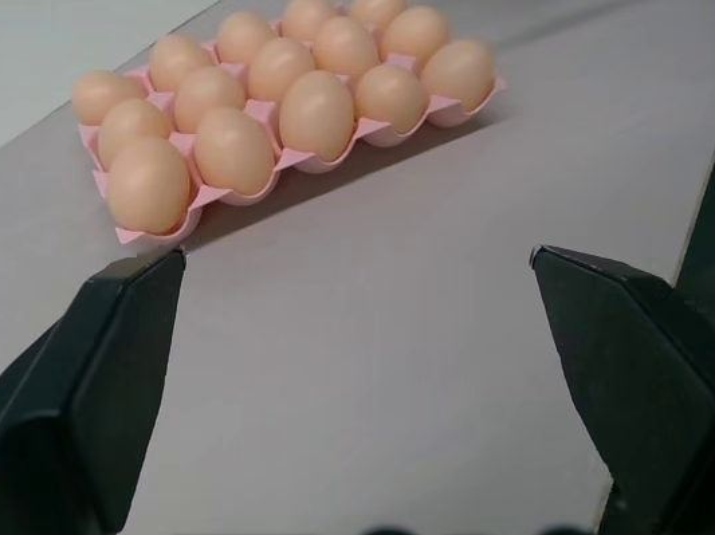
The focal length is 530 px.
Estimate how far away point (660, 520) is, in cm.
6.5
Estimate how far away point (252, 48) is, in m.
0.32
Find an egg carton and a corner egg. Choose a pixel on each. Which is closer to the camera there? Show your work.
Egg carton: pixel (444, 111), depth ~ 28.8 cm
Corner egg: pixel (235, 158), depth ~ 25.6 cm
Comparison: 25.6 < 28.8
Closer: corner egg
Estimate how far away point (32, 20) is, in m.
0.47
